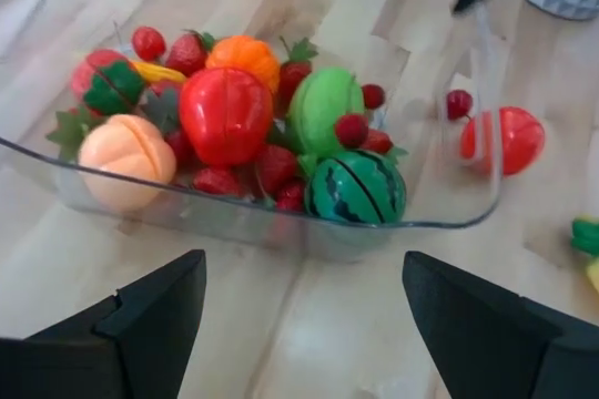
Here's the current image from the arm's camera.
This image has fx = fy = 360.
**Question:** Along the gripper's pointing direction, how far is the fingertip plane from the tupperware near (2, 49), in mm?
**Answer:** approx. 199 millimeters

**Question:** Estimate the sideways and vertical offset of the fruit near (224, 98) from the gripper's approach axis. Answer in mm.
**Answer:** left by 39 millimeters, up by 42 millimeters

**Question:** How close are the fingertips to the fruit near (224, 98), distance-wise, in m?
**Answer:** approx. 0.131 meters

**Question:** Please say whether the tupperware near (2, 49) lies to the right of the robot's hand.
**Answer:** no

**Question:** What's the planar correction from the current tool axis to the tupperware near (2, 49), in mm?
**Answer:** left by 218 millimeters, up by 74 millimeters

